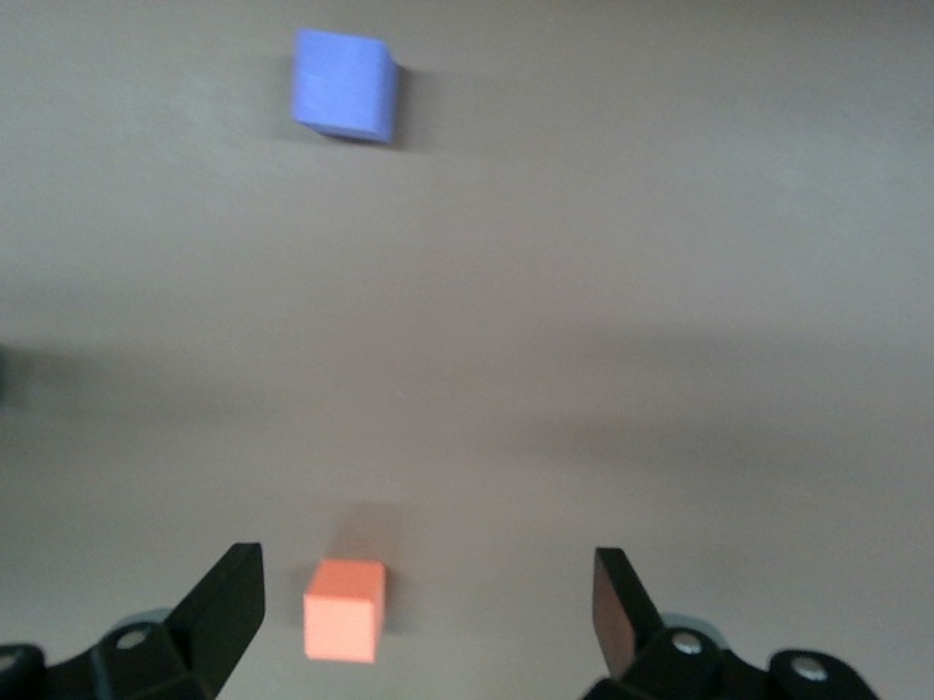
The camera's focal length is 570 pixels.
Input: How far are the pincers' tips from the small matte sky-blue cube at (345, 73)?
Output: 345 mm
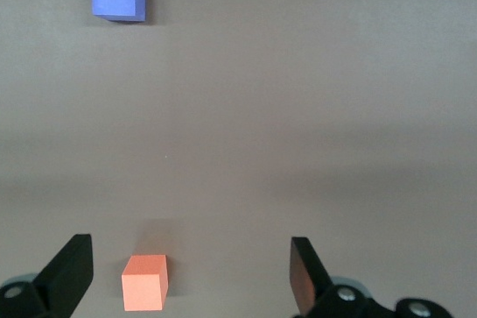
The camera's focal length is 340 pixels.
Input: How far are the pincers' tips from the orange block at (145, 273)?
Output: 435 mm
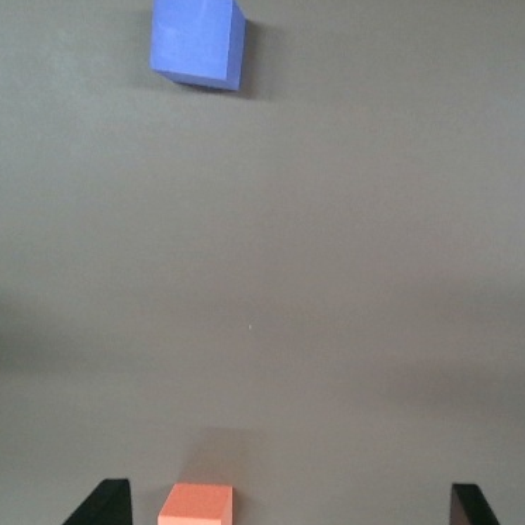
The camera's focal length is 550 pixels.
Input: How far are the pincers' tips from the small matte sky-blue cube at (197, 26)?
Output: 369 mm
